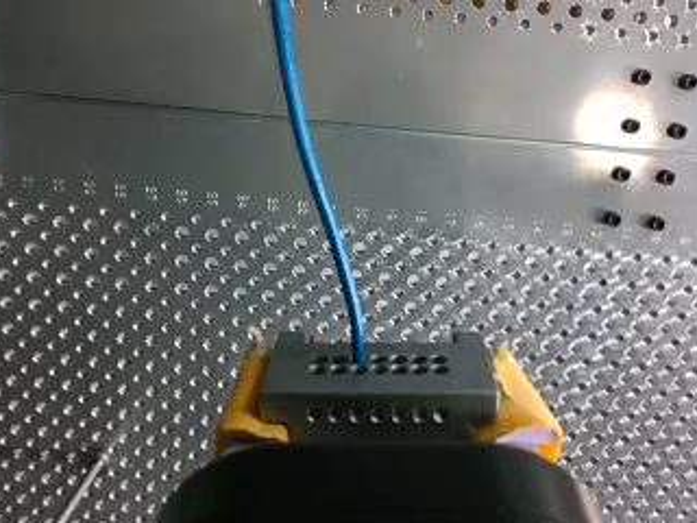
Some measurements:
Q1. Tell me how far into the scene the surface at (231, 266) sits, measured from the camera.
A1. ~45.3 cm

Q2. Please identify which of the surface at (55, 434) and the surface at (316, 105) is nearest the camera.
A2. the surface at (316, 105)

Q3. Tell me whether the surface at (676, 493) is closer to the camera than the surface at (517, 127). True or false?
A3. false

